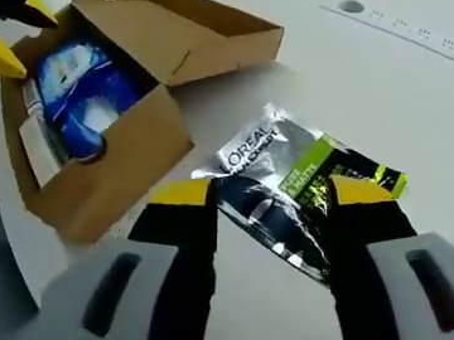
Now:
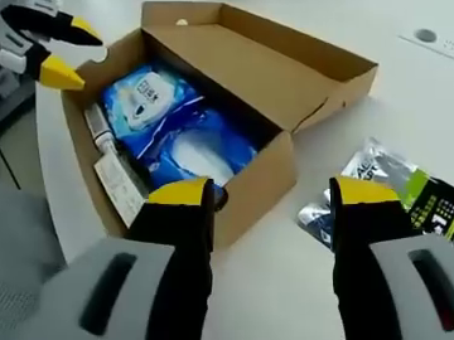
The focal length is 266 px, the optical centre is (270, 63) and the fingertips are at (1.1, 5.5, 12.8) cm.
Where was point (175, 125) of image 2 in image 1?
[86, 88]
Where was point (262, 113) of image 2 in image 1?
[147, 70]
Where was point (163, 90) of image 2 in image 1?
[83, 59]
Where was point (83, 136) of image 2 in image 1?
[17, 107]
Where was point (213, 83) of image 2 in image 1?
[117, 47]
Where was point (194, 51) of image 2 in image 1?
[110, 21]
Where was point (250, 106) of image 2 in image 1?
[140, 64]
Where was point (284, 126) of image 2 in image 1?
[160, 79]
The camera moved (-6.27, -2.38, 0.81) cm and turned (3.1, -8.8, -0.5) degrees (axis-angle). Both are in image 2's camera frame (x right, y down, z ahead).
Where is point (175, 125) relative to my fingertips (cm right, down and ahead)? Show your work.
Same point in image 1: (86, 88)
Lens distortion: too large to triangulate
Depth ≈ 25.7 cm
Right of the camera ≈ -9.8 cm
Down from the camera ≈ 6.4 cm
From the fingertips = (right, down, depth) - fingertips = (-9.8, 6.4, 25.7) - (1.1, 5.5, 12.8) = (-10.9, 0.9, 12.9) cm
Between the fingers? no
